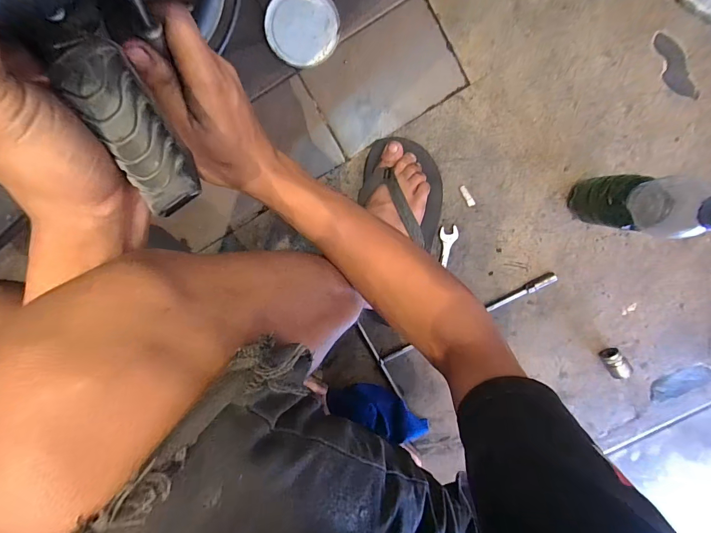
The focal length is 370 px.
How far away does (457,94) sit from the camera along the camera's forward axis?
1.759 feet

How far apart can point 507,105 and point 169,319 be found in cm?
55.3

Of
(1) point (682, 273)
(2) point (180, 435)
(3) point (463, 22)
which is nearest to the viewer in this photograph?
(2) point (180, 435)

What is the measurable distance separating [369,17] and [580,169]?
380 mm

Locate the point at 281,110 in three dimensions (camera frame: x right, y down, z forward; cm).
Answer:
(-10.8, -22.7, 53.6)

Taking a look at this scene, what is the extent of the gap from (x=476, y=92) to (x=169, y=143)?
0.487 meters

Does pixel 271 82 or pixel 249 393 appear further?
pixel 271 82

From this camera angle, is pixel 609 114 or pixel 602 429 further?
pixel 602 429

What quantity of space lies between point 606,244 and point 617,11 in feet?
1.089

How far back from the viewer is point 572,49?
20.84 inches

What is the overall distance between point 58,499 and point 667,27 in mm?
812

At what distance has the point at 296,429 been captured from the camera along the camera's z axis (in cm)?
18.9

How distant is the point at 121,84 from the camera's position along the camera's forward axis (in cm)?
16.8

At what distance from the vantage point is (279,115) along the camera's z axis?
21.11 inches

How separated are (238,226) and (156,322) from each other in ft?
1.472

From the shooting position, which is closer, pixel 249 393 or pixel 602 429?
pixel 249 393

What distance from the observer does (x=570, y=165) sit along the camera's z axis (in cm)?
55.7

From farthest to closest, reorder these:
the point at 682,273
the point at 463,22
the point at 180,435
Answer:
the point at 682,273, the point at 463,22, the point at 180,435

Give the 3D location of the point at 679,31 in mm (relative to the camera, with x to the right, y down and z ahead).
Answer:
(479, -349, 541)

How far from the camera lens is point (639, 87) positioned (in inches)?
21.63

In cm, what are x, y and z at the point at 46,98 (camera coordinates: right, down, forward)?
(-12.1, -6.6, 14.5)

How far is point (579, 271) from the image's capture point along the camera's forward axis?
576 millimetres

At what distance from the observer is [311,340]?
226 mm
